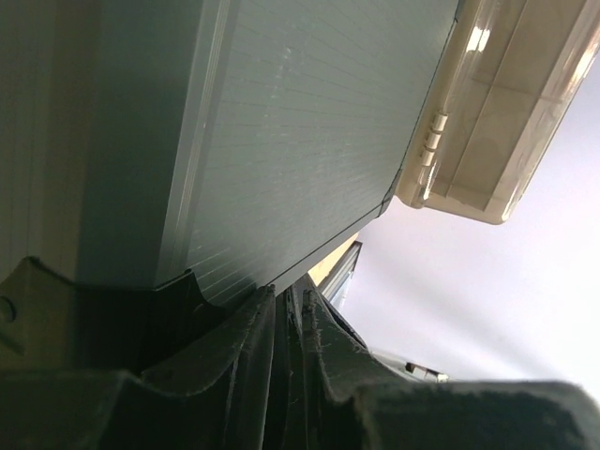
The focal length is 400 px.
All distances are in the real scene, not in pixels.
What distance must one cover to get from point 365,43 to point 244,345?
0.121 m

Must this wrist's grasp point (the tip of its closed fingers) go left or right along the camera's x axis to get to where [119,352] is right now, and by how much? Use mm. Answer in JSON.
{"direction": "left", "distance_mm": 35}

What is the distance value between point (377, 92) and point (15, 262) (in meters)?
0.160

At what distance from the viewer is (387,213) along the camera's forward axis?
849 millimetres

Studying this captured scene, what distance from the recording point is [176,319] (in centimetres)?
10.0

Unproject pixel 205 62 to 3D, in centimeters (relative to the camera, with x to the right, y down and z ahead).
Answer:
(-1.8, -3.1, 7.6)

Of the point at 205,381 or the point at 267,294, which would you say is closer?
the point at 205,381

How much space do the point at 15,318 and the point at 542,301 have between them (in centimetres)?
88.7

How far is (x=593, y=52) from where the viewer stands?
14.04 inches

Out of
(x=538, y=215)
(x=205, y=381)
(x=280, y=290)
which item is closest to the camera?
(x=205, y=381)

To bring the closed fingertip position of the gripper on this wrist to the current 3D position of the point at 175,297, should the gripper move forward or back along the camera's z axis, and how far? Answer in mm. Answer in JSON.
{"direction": "back", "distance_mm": 52}

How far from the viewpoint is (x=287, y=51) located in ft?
0.337

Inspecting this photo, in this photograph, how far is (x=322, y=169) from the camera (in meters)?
0.162

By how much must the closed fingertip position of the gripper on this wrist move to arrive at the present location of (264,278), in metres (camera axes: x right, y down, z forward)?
(-0.008, -0.005, 0.002)

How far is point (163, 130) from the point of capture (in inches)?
2.95

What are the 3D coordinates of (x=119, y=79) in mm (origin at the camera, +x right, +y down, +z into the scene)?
(-29, -24, 66)

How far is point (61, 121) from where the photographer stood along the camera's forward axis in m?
0.068

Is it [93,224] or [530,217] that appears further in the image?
[530,217]

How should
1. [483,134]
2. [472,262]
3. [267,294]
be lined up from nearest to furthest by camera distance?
[267,294] → [483,134] → [472,262]

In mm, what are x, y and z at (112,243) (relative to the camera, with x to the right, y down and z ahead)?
(-36, 4, 78)

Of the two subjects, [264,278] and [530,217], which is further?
[530,217]

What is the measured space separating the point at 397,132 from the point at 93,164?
23.1cm

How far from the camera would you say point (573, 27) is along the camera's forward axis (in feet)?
1.123

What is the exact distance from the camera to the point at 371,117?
198mm

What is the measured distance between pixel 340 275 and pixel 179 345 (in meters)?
0.744

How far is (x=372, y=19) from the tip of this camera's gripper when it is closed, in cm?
10.7

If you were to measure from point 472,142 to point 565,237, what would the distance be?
1.396ft
